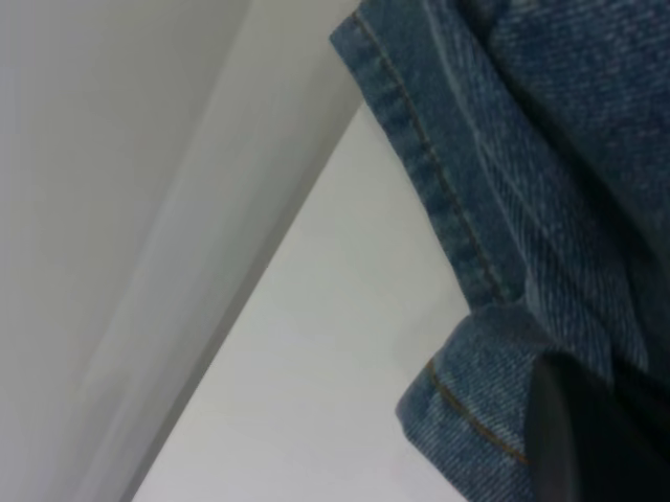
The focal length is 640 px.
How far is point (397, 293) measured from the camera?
11.07 inches

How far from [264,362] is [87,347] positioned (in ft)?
0.413

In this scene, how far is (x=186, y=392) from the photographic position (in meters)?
0.358

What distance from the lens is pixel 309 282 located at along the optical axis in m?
0.305

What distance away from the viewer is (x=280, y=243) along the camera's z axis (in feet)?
1.037

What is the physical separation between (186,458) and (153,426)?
0.033 m

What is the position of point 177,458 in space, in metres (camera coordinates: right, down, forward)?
(-0.092, 0.112, 0.360)

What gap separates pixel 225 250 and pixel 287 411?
0.290ft

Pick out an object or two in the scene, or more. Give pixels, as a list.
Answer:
- leg hem (460, 408)

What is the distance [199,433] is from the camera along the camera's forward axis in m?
0.350

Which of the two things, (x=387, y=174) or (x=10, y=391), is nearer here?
(x=387, y=174)

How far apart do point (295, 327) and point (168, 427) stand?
0.114 m

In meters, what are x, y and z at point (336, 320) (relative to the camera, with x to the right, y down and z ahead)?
(-0.003, 0.029, 0.299)

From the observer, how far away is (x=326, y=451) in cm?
30.7

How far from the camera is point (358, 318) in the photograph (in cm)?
29.2

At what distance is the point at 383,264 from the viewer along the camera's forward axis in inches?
11.17
